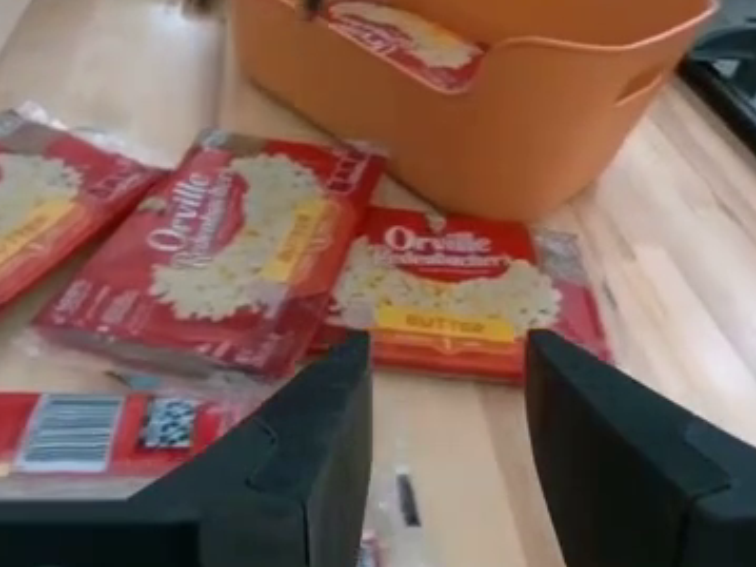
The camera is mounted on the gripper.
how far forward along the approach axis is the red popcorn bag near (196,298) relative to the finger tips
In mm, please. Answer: 156 mm
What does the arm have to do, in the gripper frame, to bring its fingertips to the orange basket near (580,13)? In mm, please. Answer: right: 115 mm, up: 36 mm and forward: 386 mm
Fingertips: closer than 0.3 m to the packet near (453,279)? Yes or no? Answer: yes
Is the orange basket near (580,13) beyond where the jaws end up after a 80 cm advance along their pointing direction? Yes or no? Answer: no
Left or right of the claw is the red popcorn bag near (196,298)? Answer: left
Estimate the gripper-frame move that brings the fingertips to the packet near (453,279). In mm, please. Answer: right: 18 mm, down: 75 mm and forward: 198 mm
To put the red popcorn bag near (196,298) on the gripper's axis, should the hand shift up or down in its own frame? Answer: down
